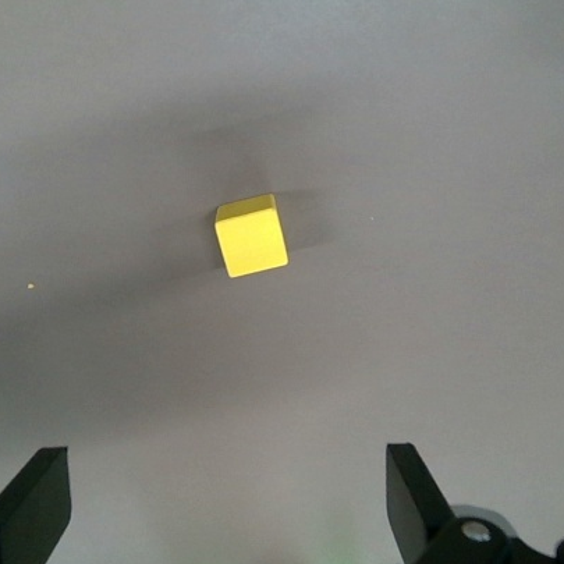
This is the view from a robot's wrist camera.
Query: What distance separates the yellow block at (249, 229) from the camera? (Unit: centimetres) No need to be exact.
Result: 42 centimetres
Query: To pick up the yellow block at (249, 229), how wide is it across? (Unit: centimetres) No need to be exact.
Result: 5 centimetres
